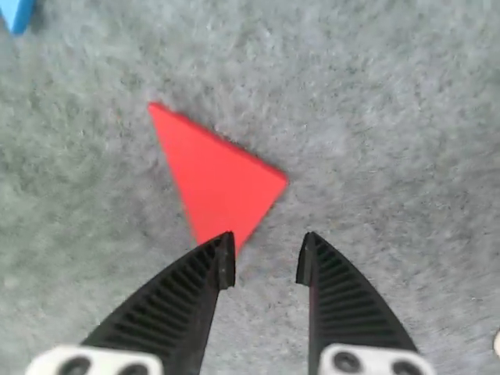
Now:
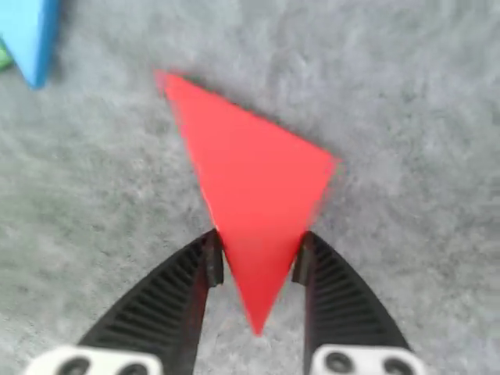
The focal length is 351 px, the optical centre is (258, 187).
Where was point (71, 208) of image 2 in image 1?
[34, 157]
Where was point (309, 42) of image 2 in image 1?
[274, 12]
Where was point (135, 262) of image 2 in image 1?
[96, 216]
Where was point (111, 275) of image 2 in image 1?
[70, 229]
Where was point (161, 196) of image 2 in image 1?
[128, 149]
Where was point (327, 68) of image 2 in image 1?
[288, 37]
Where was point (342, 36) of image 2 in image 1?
[302, 10]
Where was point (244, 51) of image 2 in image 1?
[218, 14]
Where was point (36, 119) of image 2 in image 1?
[8, 63]
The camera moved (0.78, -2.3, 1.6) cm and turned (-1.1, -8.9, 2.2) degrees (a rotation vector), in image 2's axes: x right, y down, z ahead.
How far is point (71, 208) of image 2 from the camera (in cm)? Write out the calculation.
In image 1: (34, 157)
Lens distortion: small
With the camera's turn undone = (34, 157) rotated by (1.1, 8.9, -2.2) degrees = (103, 160)
Parallax in y = 160 - 208 = -48 px
Pixels from centre = 160 - 187 = -27 px
Depth = (focal length * move down - pixels from centre * move ahead) / parallax = (351 * (-2.3) - (-27) * 1.6) / (-48) = (-807.3 - (-43.2)) / (-48) = -764.1 / (-48) = 15.9 cm
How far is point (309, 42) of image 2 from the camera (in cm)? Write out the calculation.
In image 1: (274, 12)
Lens distortion: small
With the camera's turn undone = (274, 12) rotated by (1.1, 8.9, -2.2) degrees = (323, -1)
Parallax in y = -1 - 42 = -43 px
Pixels from centre = -1 - 187 = -188 px
Depth = (focal length * move down - pixels from centre * move ahead) / parallax = (351 * (-2.3) - (-188) * 1.6) / (-43) = (-807.3 - (-300.8)) / (-43) = -506.5 / (-43) = 11.8 cm
